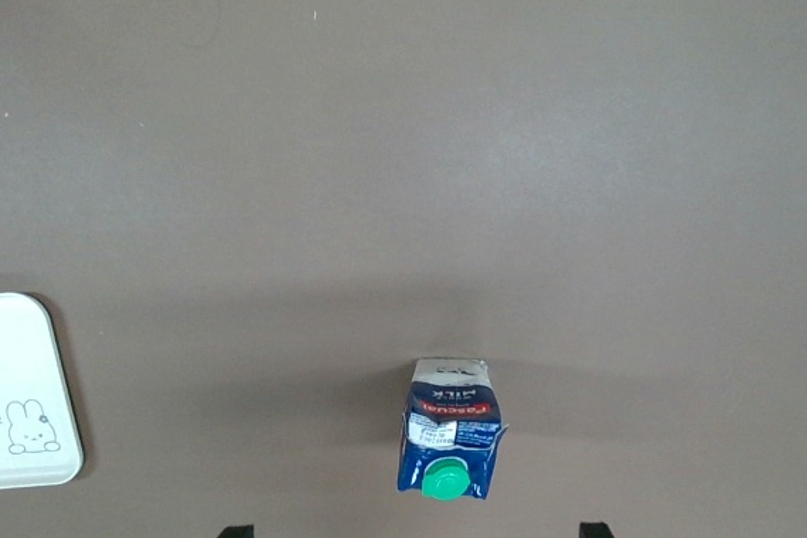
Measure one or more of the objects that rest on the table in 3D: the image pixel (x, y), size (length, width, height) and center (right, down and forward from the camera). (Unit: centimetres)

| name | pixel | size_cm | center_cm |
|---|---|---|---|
| blue milk carton | [453, 428] | [7.2, 6.5, 20.8] | [4.1, 12.4, 47.6] |

